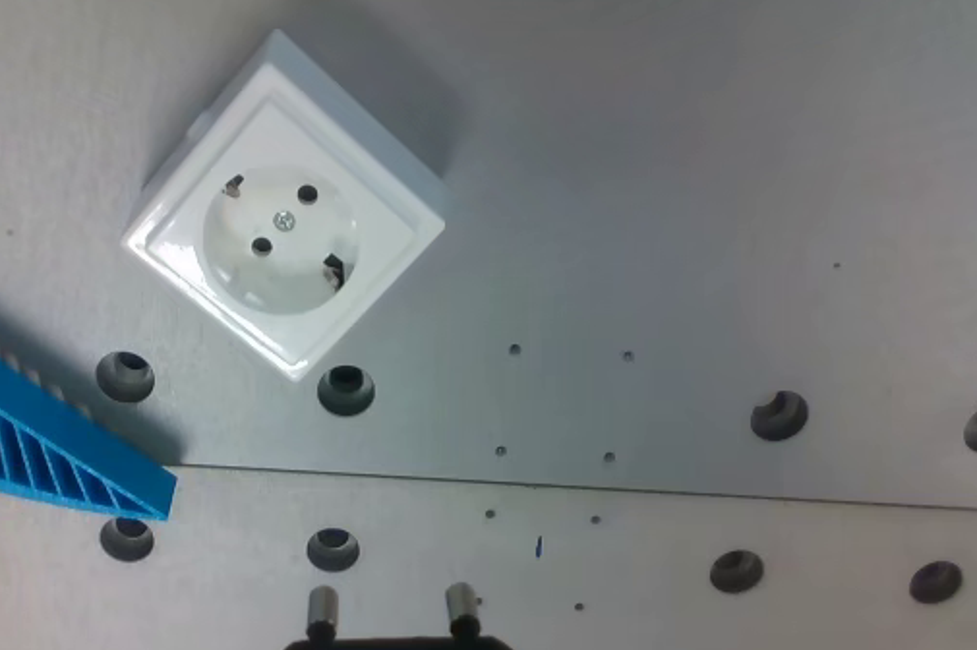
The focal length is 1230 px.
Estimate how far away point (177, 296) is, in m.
0.363
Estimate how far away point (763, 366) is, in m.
0.383
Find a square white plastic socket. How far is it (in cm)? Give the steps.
Pixel: (291, 209)
Edges: (203, 308), (370, 117)
Apparent size = sqrt((370 - 203)^2 + (308 - 117)^2) = 254 px
Real size ≈ 6.7 cm
Depth = focal length * real size / apparent size = 1230 * 6.7 / 254 = 32.4 cm
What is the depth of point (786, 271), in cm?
36.7
